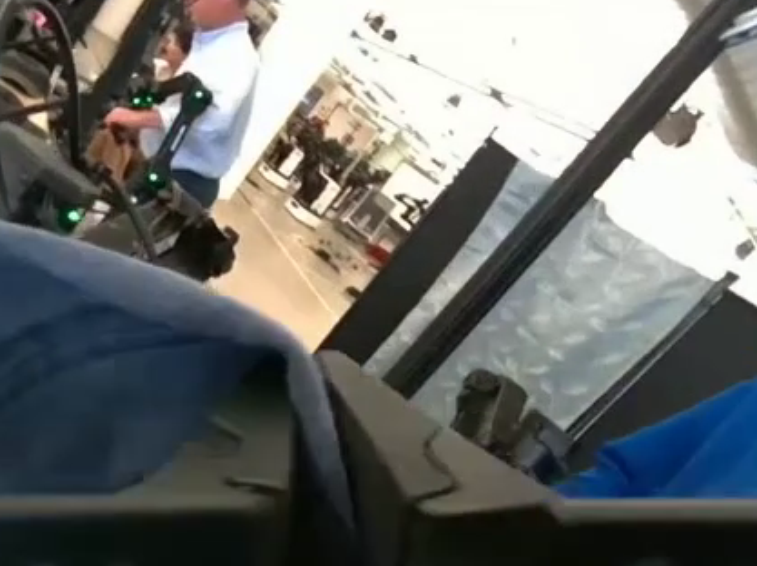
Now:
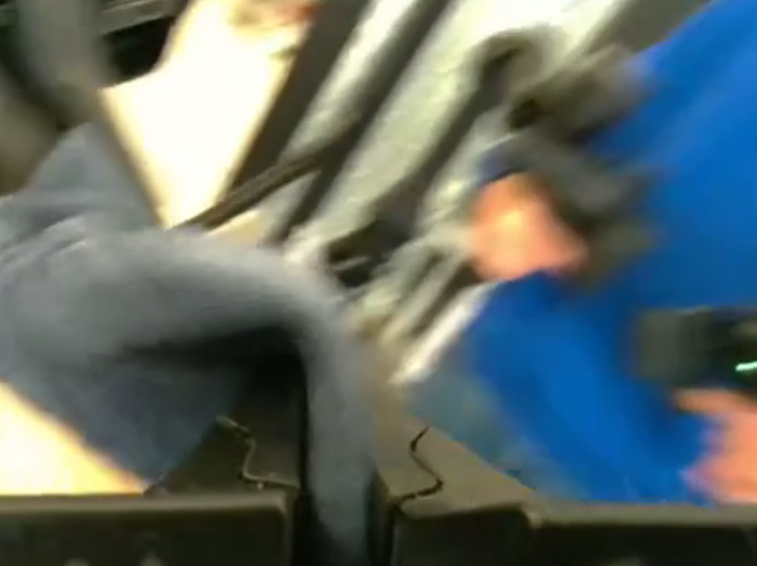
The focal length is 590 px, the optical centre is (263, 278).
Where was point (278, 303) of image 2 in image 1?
moved
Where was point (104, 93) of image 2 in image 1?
moved
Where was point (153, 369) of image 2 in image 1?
moved
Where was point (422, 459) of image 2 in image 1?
on the gripper
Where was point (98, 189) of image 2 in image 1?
moved
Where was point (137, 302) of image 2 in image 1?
moved
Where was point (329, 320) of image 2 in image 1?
moved
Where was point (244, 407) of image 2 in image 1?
on the gripper
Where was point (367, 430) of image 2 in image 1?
on the gripper
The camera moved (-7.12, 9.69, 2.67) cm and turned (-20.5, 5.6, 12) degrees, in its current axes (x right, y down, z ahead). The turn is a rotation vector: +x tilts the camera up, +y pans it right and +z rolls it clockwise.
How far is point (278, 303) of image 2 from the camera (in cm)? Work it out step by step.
Same point in image 1: it moved, so can't triangulate
Depth by eye ≈ 8.3 cm
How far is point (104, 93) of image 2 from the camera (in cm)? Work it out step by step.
Same point in image 1: it moved, so can't triangulate
Depth by eye ≈ 14.1 cm
